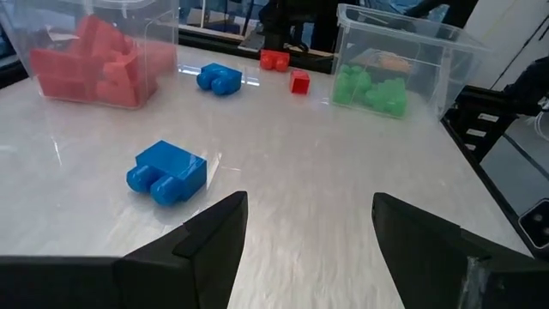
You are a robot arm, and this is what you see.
From the camera's view, would pushing the red block near x=275, y=59 on its right side make it slide toward the blue block near x=168, y=172? -> yes
Should I tell a person facing the camera to turn to their left from the red block near x=275, y=59 to find the blue block near x=168, y=172? -> no
If the camera may only move in a straight line, which of the red block near x=275, y=59 or the blue block near x=168, y=172 is the shorter trip to bump? -> the blue block
